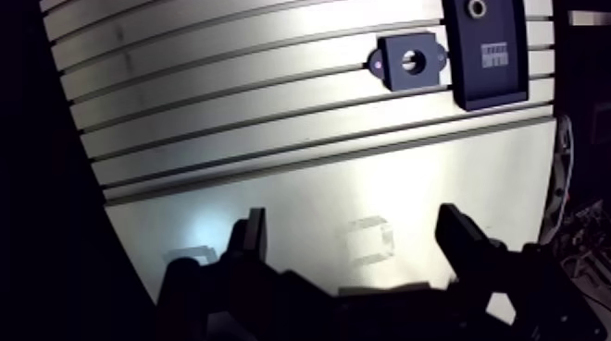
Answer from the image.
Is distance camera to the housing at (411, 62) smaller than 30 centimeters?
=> nope
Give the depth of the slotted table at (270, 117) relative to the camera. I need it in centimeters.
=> Roughly 49.9 centimeters.
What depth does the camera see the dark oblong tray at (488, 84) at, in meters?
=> It's about 0.487 meters away.
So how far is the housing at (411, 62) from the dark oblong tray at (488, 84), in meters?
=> Close to 0.136 meters.
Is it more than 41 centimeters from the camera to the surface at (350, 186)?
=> yep
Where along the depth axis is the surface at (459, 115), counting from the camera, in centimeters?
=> About 51.9 centimeters.
